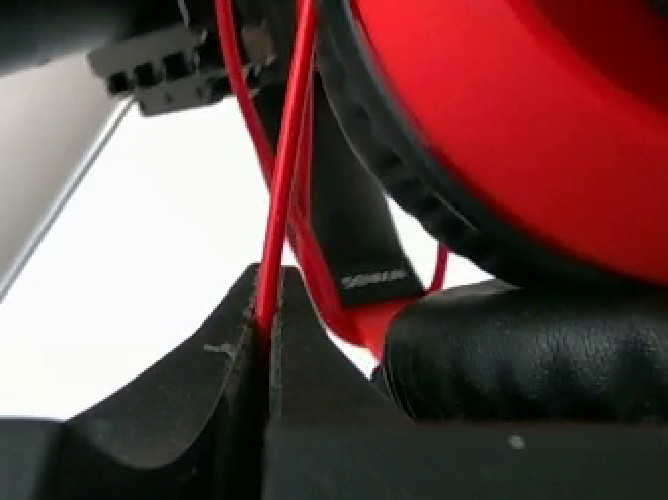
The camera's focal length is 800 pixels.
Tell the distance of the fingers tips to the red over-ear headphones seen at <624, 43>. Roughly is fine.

3 in

